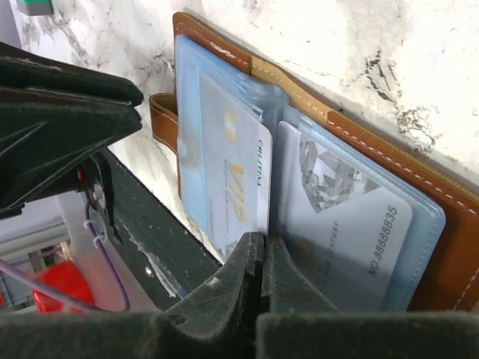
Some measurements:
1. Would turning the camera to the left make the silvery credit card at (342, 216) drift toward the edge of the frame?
Yes
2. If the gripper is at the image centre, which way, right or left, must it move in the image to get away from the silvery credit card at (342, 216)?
Left
